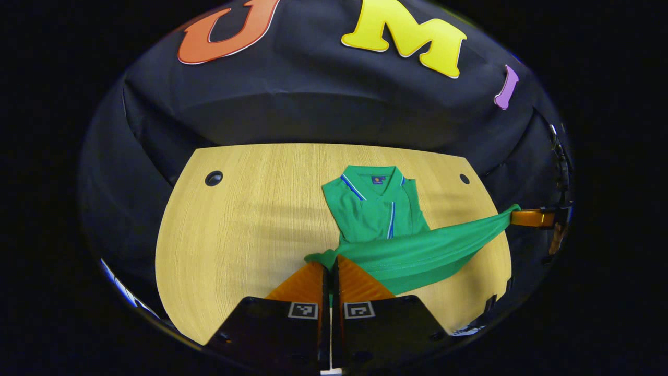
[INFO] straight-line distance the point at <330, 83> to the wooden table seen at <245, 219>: 13.8 in
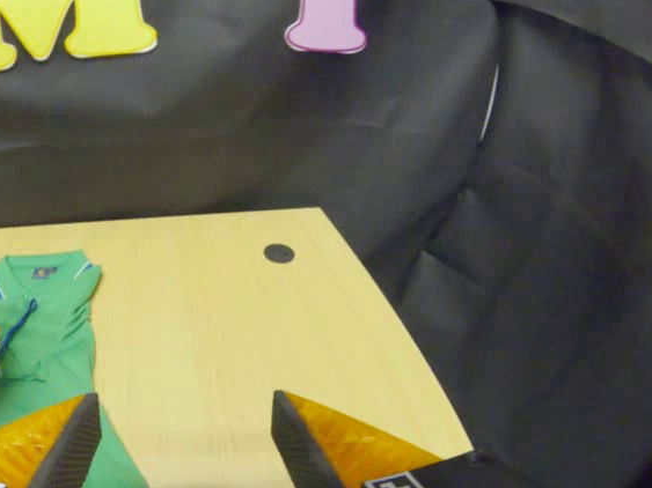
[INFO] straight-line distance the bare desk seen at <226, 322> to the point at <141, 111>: 16.3 in
